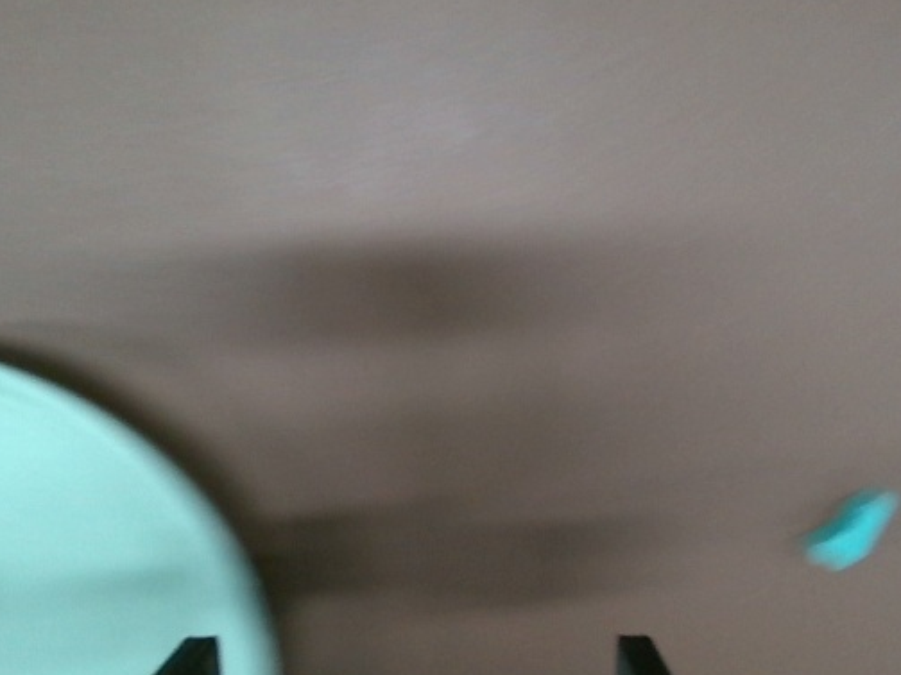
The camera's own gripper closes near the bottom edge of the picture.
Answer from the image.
Compared with the jaws, the green plate located at (47, 618) is off to the left.
Moving straight along its axis, the tool tip reaches the level of the green plate located at (47, 618) after 47 millimeters.
